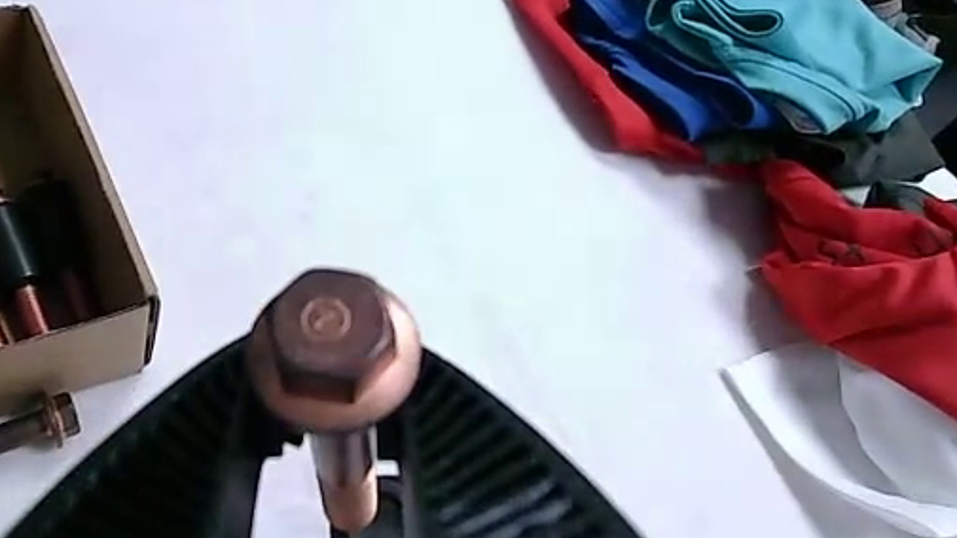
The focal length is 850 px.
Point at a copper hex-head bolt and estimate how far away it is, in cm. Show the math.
Pixel: (334, 343)
Edge pixels: (249, 371), (389, 413)
Apparent size = sqrt((389 - 249)^2 + (413 - 371)^2) = 146 px
Real size: about 1.9 cm
Depth = focal length * real size / apparent size = 850 * 1.9 / 146 = 11.1 cm
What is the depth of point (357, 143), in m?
0.43
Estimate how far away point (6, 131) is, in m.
0.38
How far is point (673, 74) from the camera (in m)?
0.48
